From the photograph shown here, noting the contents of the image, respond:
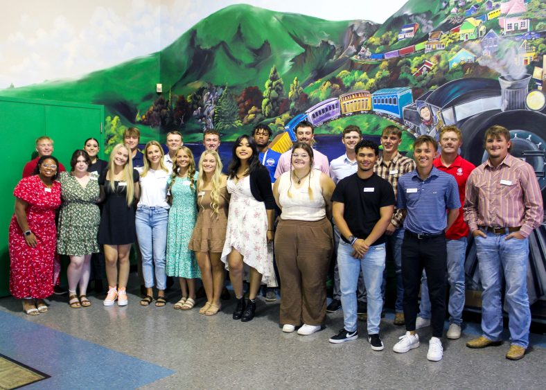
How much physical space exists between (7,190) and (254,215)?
2626 mm

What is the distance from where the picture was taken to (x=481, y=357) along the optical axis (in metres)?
3.50

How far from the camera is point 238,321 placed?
170 inches

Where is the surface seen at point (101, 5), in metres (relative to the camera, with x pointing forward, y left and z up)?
(6.54, 2.27, 2.50)

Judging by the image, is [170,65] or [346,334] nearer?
[346,334]

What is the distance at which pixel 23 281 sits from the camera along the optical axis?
447 cm

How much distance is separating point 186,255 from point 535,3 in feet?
11.9

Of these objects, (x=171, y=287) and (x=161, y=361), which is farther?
(x=171, y=287)

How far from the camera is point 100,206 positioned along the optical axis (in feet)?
15.9

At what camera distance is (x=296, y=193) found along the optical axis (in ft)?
12.7

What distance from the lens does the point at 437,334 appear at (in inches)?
139

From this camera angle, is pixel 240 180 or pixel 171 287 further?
pixel 171 287

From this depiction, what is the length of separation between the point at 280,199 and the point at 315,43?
7.85ft

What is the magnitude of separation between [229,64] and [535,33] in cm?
373

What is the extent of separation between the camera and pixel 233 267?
14.1 feet

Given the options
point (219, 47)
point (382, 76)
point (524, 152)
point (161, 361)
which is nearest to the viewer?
point (161, 361)

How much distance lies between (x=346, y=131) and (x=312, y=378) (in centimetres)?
209

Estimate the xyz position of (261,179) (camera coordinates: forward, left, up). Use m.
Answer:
(4.16, 0.10, 0.13)

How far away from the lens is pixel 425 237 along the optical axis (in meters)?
3.47

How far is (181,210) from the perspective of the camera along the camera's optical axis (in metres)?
4.58

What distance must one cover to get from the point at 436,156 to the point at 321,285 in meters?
1.47

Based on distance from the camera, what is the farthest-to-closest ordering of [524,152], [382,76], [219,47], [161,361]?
[219,47] → [382,76] → [524,152] → [161,361]

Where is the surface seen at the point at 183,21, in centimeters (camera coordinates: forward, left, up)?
(702, 127, 246)
